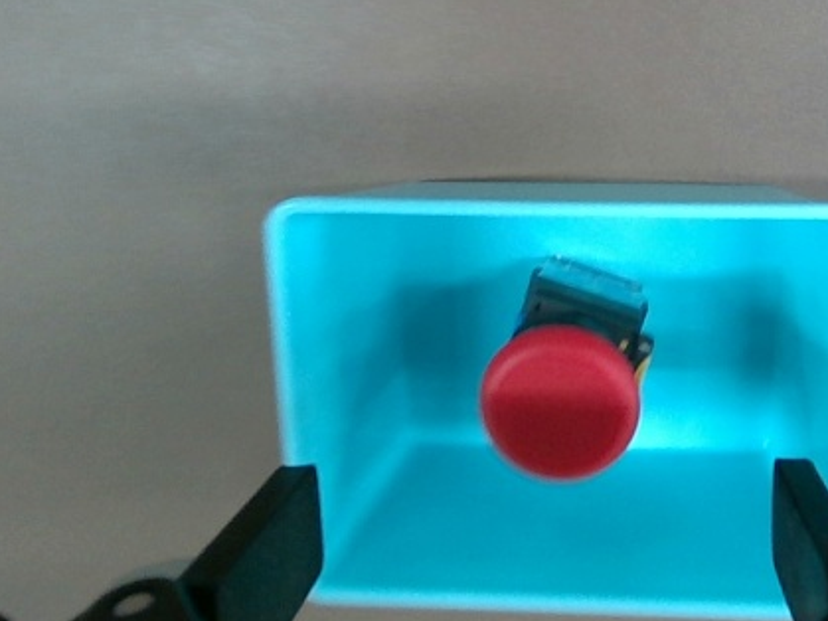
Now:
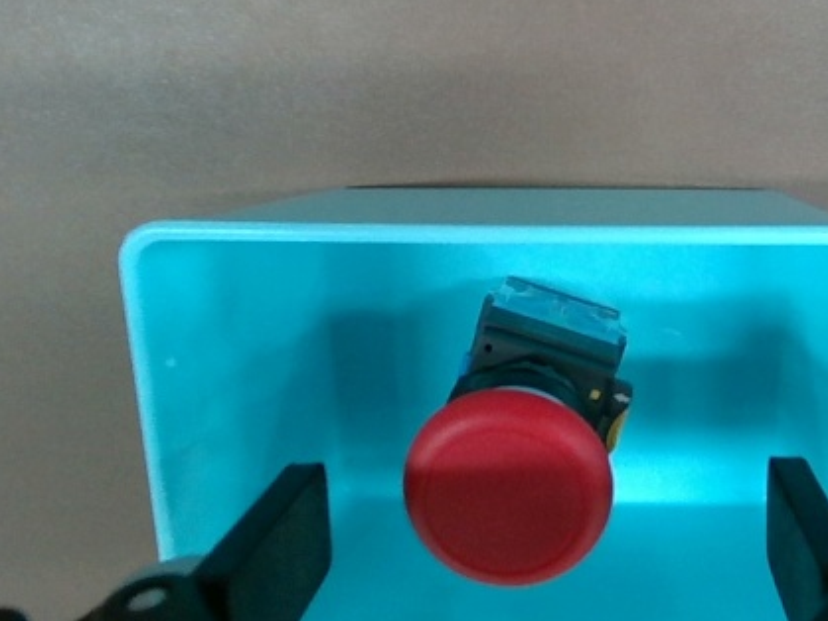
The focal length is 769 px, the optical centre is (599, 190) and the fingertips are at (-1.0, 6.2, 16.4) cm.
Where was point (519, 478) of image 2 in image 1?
[568, 394]
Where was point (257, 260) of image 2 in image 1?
[355, 235]
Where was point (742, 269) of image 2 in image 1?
[740, 249]
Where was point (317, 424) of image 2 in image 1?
[392, 375]
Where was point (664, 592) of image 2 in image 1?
[676, 513]
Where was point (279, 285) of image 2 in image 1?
[369, 257]
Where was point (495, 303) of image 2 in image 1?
[541, 274]
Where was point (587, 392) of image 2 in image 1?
[618, 341]
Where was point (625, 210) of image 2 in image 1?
[650, 194]
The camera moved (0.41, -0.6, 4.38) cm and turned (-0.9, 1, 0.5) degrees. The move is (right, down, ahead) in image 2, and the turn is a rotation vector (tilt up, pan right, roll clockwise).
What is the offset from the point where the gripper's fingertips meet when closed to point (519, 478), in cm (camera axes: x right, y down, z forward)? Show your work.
Match in image 1: (568, 394)
Lens distortion: small
Without the rotation = (568, 394) rotated by (0.9, -1, -0.5) degrees = (556, 382)
Parallax in y = 382 - 478 = -96 px
Pixels from centre = 382 - 190 = 192 px
Depth = (focal length * move down - pixels from centre * move ahead) / parallax = (769 * (-0.6) - 192 * 4.38) / (-96) = (-461.4 - 840.96) / (-96) = -1302.36 / (-96) = 13.6 cm
Right of the camera = (x - centre x) * depth / focal length = (519 - 599) * 13.6 / 769 = -1.4 cm
Down from the camera = (y - centre y) * depth / focal length = (478 - 190) * 13.6 / 769 = 5.1 cm
Offset = (right, down, depth) - fingertips = (-1.4, 5.1, 13.6) - (-1.0, 6.2, 16.4) = (-0.4, -1.1, -2.8) cm
Between the fingers? maybe
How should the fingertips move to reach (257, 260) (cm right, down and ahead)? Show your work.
Match in image 1: (355, 235)
Lens distortion: small
Without the rotation = (355, 235) rotated by (0.9, -1, -0.5) degrees = (341, 225)
Parallax in x = 341 - 257 = 84 px
Pixels from centre = 341 - 599 = -258 px
Depth = (focal length * move right - pixels from centre * move ahead) / parallax = (769 * 0.41 - (-258) * 4.38) / 84 = (315.29 - (-1130.04)) / 84 = 1445.33 / 84 = 17.2 cm
Right of the camera = (x - centre x) * depth / focal length = (257 - 599) * 17.2 / 769 = -7.6 cm
Down from the camera = (y - centre y) * depth / focal length = (260 - 190) * 17.2 / 769 = 1.6 cm
Offset = (right, down, depth) - fingertips = (-7.6, 1.6, 17.2) - (-1.0, 6.2, 16.4) = (-6.6, -4.6, 0.8) cm
Between the fingers? no
